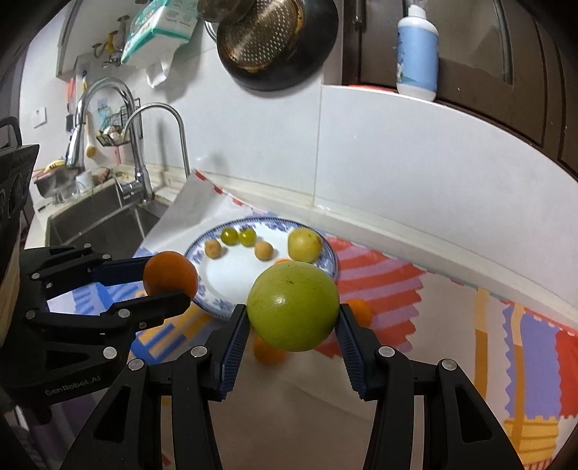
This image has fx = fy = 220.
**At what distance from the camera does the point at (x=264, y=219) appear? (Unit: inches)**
About 15.4 inches from the camera.

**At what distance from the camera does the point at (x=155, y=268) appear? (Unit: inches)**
About 5.1 inches from the camera.

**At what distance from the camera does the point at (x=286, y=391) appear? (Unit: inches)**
About 6.8 inches from the camera.

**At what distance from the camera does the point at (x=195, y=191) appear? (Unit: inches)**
About 15.2 inches from the camera.

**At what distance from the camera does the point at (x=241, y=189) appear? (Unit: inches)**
About 17.0 inches from the camera.

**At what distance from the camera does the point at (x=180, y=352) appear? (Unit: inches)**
About 7.6 inches from the camera.

